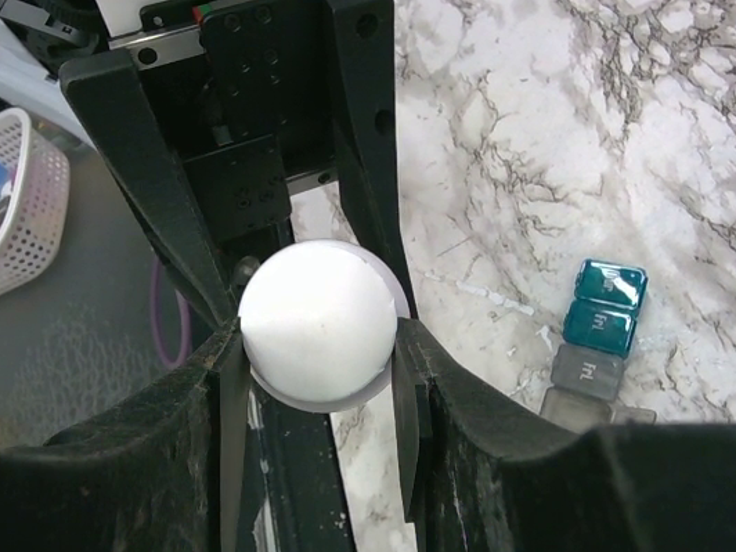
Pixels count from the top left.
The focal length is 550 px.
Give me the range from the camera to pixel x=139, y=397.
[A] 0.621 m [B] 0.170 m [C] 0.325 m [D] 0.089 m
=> [D] 0.089 m
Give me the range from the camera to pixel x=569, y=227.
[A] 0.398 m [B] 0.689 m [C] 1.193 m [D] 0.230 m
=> [A] 0.398 m
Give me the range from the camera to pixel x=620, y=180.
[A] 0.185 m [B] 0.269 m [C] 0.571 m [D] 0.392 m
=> [D] 0.392 m
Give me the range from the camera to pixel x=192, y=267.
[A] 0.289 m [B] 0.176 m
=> [B] 0.176 m
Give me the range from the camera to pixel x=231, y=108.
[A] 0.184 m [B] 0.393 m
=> [A] 0.184 m
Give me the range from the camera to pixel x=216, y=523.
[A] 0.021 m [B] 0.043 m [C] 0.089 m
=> [C] 0.089 m
